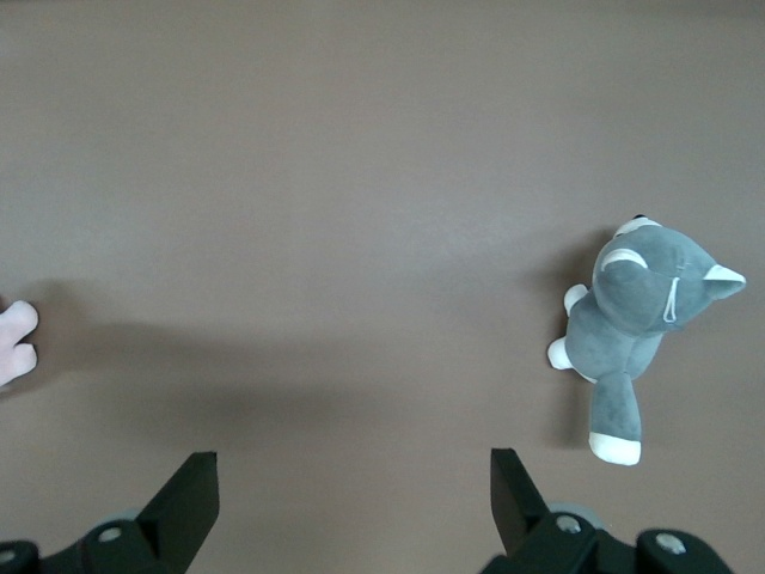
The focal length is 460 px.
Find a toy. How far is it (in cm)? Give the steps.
Position in the image: (19, 317)
Opposite edges: (19, 301), (19, 376)
Size in pixels = 376 - 301 = 75 px
Real size ≈ 9.4 cm
Distance from the camera = focal length × real size / size in pixels = 460 × 9.4 / 75 = 57.7 cm
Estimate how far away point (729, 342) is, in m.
0.608
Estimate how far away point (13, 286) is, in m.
0.603
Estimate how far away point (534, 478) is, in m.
0.613
